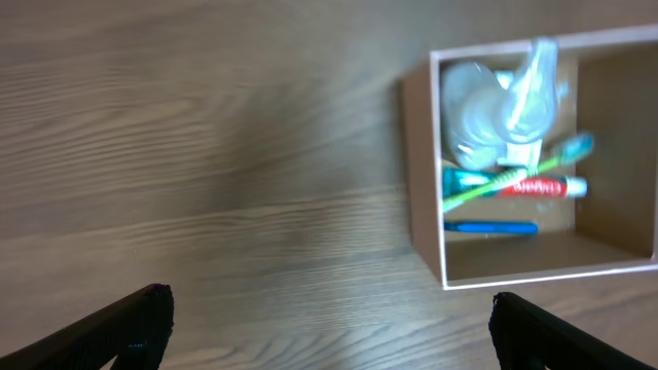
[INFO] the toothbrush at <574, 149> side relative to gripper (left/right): Right
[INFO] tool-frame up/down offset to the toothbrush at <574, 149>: Down by 4.2 centimetres
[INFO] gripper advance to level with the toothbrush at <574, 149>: 24.9 centimetres
